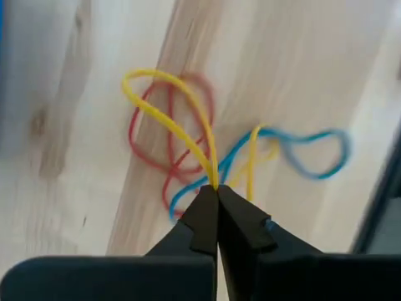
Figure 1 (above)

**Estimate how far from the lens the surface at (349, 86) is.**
approximately 0.194 m

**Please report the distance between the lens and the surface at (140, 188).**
approximately 0.165 m

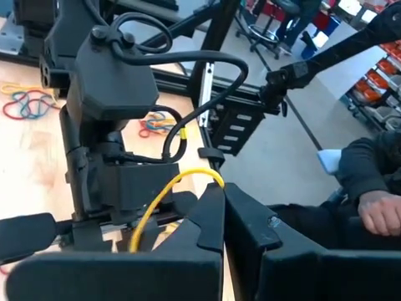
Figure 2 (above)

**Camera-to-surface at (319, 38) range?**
approximately 3.807 m

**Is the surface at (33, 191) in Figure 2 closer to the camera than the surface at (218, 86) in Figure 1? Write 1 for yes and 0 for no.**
0

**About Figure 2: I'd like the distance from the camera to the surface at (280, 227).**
approximately 0.069 m

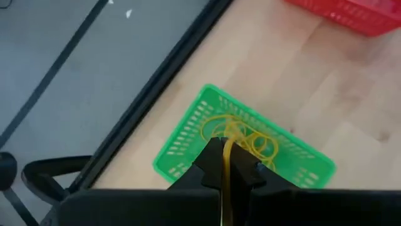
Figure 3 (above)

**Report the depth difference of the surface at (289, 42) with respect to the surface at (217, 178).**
approximately 0.195 m

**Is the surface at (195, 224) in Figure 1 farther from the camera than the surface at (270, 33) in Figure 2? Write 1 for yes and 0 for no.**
0

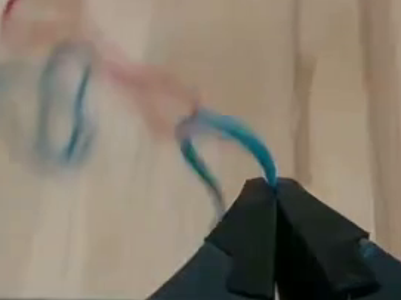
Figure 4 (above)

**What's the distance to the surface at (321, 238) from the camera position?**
approximately 0.075 m

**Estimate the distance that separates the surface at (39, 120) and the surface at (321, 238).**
approximately 0.236 m

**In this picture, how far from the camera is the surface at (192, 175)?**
approximately 0.275 m

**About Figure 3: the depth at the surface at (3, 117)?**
approximately 1.436 m

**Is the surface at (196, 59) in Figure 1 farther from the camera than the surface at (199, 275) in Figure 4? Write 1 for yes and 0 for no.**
1

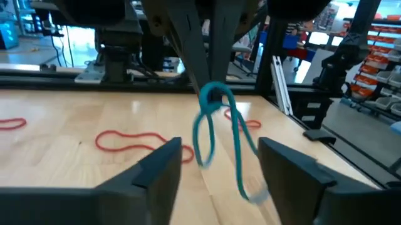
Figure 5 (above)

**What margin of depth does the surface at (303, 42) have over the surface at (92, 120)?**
approximately 3.394 m

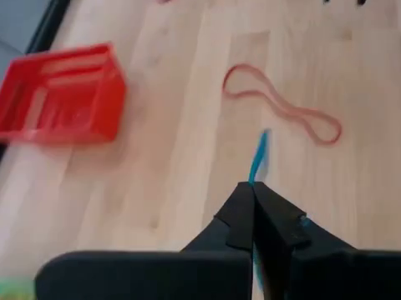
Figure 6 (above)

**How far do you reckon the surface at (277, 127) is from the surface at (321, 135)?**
approximately 0.045 m

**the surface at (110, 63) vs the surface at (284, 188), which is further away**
the surface at (110, 63)

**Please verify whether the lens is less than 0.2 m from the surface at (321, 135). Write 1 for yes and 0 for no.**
0

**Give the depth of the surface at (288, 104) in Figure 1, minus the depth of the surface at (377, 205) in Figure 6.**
-0.035 m

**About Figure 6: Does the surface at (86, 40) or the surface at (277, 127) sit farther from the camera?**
the surface at (86, 40)

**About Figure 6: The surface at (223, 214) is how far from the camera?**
approximately 0.076 m

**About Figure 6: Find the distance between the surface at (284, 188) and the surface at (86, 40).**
approximately 0.373 m

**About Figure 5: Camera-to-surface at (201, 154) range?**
approximately 0.283 m

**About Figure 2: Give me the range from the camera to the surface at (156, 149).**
approximately 0.534 m

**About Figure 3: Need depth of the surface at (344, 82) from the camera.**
approximately 0.242 m

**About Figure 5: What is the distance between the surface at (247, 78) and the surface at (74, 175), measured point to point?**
approximately 0.534 m

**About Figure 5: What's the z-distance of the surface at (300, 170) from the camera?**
approximately 0.069 m

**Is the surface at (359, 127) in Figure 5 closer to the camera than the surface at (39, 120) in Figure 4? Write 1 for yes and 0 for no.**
0

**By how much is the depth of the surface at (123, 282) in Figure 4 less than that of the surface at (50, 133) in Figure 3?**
1.073 m

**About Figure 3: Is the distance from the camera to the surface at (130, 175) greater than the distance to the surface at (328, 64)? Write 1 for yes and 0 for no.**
1

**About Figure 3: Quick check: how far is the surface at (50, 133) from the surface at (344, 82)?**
approximately 1.603 m

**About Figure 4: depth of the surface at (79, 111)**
approximately 0.284 m

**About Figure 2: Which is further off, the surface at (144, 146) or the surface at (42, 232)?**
the surface at (144, 146)

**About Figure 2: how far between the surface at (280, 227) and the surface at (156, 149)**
approximately 0.477 m

